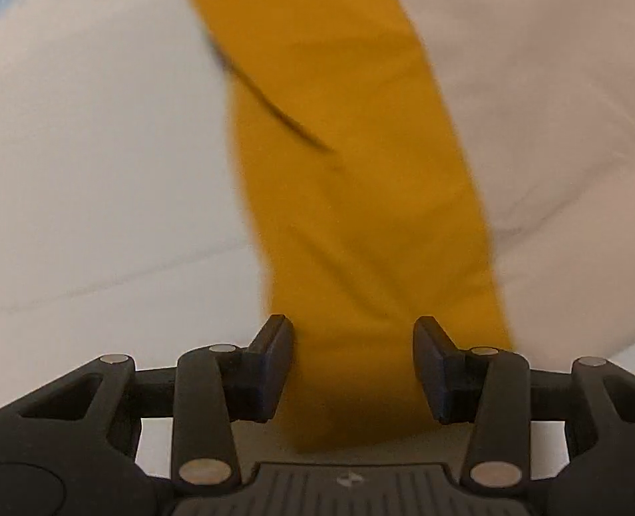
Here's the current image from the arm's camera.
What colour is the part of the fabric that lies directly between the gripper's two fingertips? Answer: Mustard yellow
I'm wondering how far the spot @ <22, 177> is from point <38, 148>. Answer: ~1.7 centimetres.
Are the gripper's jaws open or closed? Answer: The gripper's jaws are open.
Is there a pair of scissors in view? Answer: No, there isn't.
